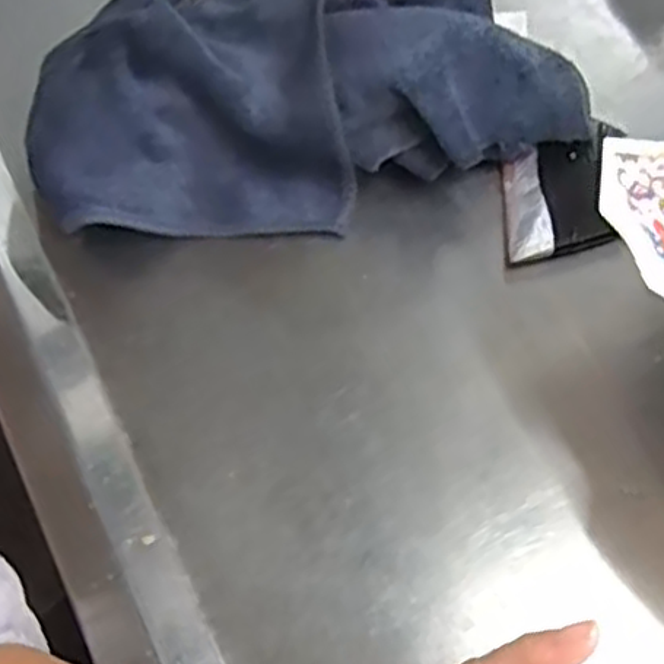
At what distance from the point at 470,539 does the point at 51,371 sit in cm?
19.7

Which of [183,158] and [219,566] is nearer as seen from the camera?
[219,566]

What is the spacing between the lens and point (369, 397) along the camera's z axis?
1.246ft

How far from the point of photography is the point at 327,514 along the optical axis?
0.354 meters

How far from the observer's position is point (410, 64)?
15.22 inches

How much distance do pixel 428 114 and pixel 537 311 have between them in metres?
0.096

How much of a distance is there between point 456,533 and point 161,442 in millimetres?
128

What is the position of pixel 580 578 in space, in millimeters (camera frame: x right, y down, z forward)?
(99, 98, 335)

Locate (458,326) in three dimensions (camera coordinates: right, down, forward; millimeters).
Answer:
(57, 0, 398)

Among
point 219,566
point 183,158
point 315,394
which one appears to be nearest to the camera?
point 219,566

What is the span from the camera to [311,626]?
329 mm

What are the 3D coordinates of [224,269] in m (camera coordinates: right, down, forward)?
(-0.048, -0.025, 0.416)

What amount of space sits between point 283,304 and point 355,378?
49 mm

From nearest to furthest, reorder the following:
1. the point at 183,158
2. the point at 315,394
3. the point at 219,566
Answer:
the point at 219,566, the point at 315,394, the point at 183,158

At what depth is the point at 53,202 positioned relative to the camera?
41.0cm

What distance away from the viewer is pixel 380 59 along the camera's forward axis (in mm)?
387

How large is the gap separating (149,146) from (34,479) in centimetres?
15.4

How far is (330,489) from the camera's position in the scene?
0.360 m

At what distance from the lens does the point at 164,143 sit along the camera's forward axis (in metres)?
0.419

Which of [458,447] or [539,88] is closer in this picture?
[458,447]

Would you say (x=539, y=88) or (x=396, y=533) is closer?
(x=396, y=533)

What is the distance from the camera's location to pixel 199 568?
1.132 feet

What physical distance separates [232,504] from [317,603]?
5.5cm
